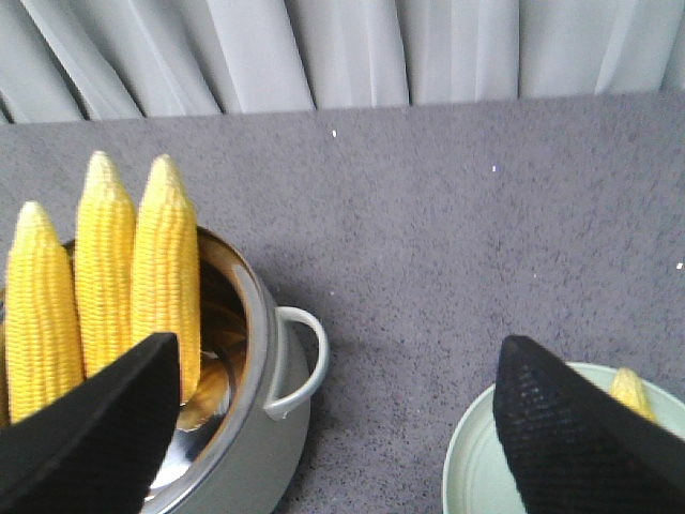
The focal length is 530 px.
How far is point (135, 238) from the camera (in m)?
0.392
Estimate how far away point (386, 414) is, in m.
0.433
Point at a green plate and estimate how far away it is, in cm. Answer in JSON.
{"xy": [478, 486], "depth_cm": 38.2}
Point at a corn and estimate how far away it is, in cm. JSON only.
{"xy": [165, 286], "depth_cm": 37.2}
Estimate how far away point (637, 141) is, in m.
0.564
